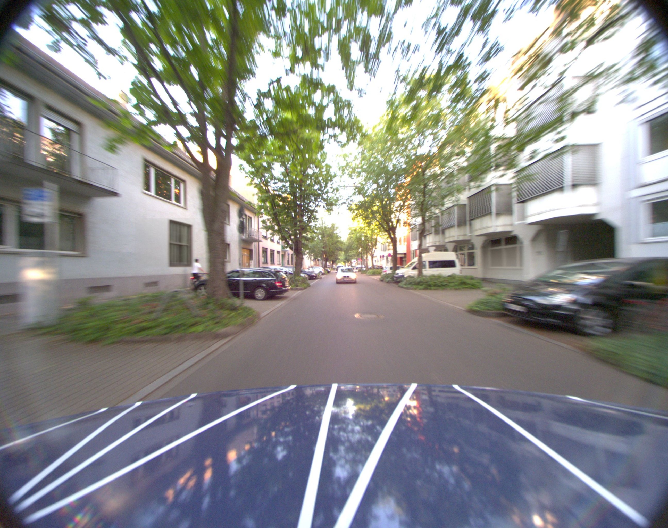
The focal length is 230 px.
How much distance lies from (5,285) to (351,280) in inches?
678

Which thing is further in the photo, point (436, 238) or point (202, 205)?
point (436, 238)

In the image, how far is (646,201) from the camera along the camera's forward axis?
821cm

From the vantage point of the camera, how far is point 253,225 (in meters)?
24.6

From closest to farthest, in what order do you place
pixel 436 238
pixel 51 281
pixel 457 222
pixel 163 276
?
1. pixel 51 281
2. pixel 163 276
3. pixel 457 222
4. pixel 436 238

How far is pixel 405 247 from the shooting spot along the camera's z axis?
1529 inches

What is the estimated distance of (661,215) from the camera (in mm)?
8420

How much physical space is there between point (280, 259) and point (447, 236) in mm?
23502

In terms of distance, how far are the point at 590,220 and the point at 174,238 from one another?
2264 centimetres

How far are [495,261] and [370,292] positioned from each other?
9999mm

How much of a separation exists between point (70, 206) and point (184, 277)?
6278 mm

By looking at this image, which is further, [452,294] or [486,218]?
[486,218]

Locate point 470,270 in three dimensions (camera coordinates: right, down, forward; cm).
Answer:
(1151, 34, 2001)

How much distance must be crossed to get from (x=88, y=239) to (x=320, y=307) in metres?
8.82

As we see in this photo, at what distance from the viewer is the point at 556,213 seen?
34.1 feet

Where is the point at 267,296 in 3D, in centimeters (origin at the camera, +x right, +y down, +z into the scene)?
(-307, 133, 1061)

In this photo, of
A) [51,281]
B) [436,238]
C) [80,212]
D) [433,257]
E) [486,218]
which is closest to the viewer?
[51,281]

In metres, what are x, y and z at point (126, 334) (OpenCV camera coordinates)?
(-4.07, 1.32, 4.58)

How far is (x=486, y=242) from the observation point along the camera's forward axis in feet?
57.4

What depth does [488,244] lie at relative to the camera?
1756 cm

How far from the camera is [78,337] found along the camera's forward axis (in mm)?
4753

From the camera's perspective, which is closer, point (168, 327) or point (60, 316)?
point (168, 327)

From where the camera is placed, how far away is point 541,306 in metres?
5.19
